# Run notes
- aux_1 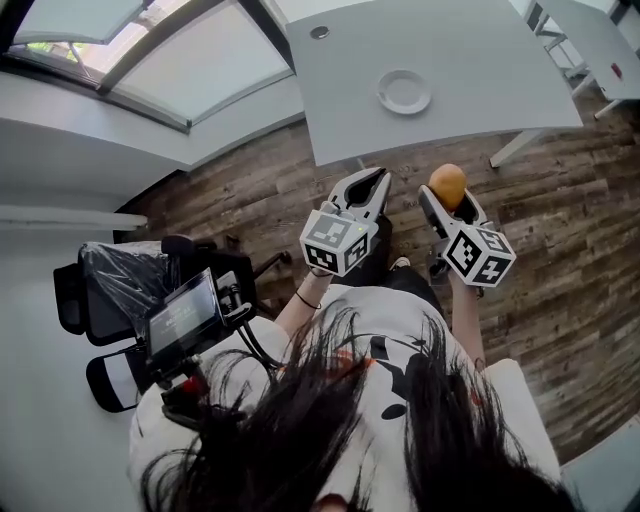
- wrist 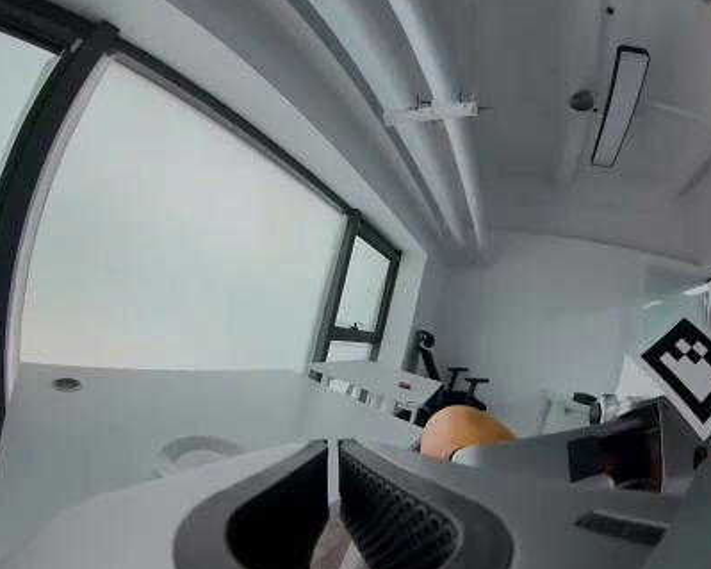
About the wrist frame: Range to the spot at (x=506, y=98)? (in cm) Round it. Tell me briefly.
About 205 cm.

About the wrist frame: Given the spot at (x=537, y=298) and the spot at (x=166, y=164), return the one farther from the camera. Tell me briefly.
The spot at (x=537, y=298) is deeper.

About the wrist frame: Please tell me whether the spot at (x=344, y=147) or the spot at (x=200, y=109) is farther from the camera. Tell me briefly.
It's the spot at (x=344, y=147).

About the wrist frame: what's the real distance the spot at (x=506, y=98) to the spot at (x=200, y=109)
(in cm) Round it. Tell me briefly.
Approximately 251 cm.

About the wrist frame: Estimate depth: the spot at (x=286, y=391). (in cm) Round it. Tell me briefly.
Somewhere near 76 cm.

